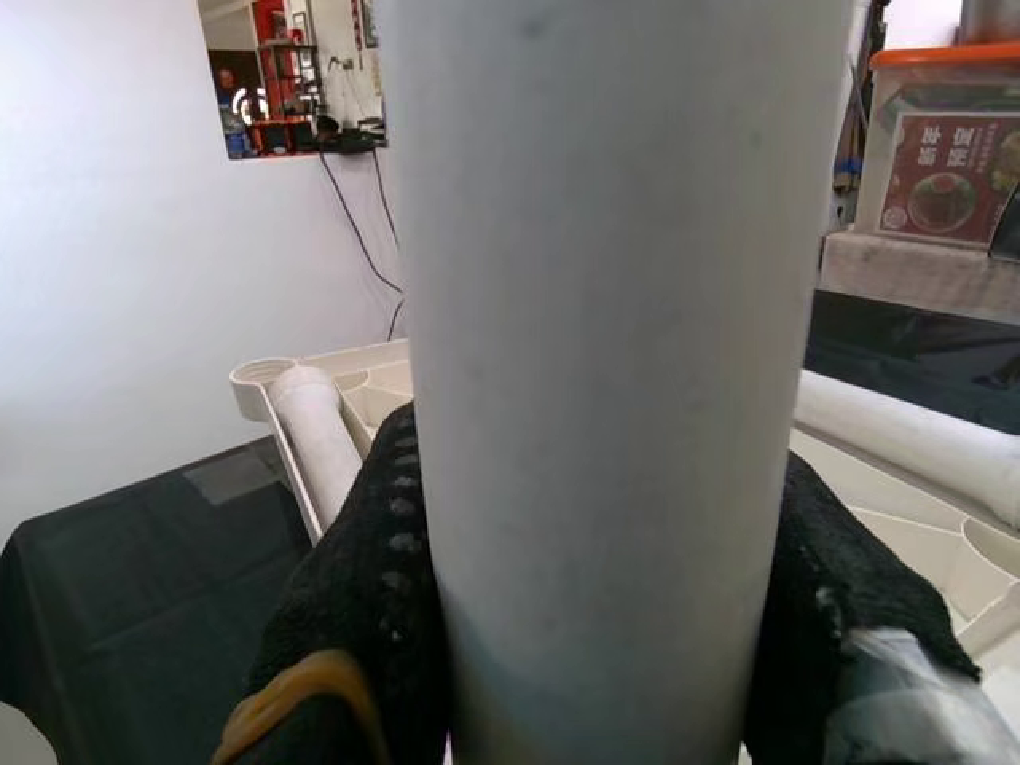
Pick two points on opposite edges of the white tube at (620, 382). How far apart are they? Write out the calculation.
Physical size ~ 3.3 cm
Edges: (415, 382), (796, 382)
Size in the image = 796 - 415 = 381 px
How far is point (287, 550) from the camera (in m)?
0.36
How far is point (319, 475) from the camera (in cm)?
36.9
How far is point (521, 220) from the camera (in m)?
0.05
